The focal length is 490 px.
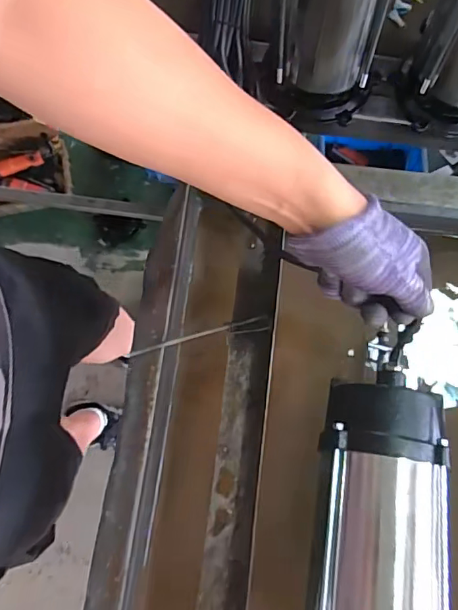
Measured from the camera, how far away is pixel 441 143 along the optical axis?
60.3 centimetres

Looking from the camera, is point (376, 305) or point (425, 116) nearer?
point (376, 305)

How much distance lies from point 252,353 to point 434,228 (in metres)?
0.310

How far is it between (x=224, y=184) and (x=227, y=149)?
3.1cm

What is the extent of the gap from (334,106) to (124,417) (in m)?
0.434

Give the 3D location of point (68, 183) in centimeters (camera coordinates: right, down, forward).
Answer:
(-46.6, -36.9, 146.8)

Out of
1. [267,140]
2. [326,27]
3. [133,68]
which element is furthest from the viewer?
[326,27]

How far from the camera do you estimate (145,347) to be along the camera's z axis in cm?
55.6

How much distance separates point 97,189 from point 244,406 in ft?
3.781

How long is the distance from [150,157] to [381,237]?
16.7cm

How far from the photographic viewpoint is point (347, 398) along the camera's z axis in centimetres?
48.1

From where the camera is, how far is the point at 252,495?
0.524 m

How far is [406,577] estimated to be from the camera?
0.412m

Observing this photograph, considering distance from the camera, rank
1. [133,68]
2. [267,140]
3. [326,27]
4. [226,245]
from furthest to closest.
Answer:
[226,245] > [326,27] > [267,140] > [133,68]

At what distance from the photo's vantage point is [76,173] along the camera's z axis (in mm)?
1507

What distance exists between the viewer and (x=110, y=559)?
1.721ft

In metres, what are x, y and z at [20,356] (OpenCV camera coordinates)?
(-0.221, 0.051, 0.565)

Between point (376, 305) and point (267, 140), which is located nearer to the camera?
point (267, 140)

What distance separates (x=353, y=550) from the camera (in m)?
0.440

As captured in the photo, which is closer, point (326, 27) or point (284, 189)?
point (284, 189)

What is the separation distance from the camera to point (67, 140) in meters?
1.481

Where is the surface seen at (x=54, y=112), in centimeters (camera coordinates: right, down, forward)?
(-10.6, -12.0, 30.1)

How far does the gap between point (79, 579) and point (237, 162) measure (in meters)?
1.300
